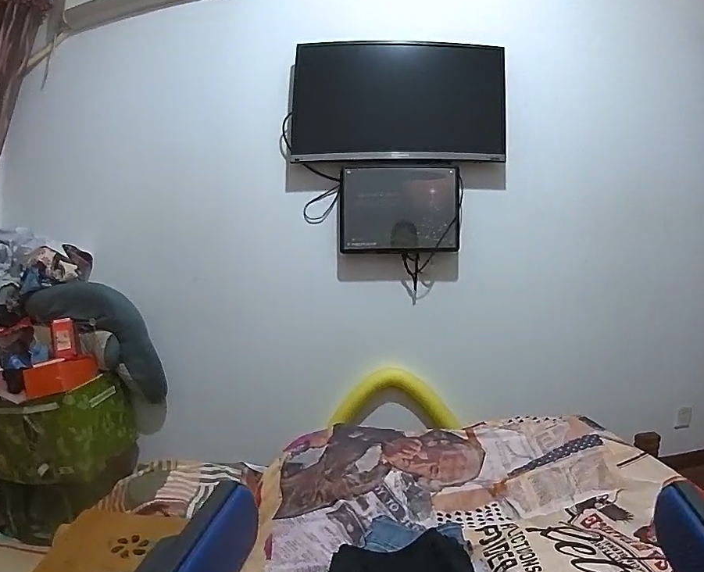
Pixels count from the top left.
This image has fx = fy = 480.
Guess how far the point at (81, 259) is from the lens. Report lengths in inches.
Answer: 62.3 in.
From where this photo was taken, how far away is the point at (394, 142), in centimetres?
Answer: 151.9 cm.
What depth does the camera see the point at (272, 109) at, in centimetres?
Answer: 159.4 cm.
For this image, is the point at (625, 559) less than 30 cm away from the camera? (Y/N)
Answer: N.
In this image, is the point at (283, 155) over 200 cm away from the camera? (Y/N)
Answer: N.
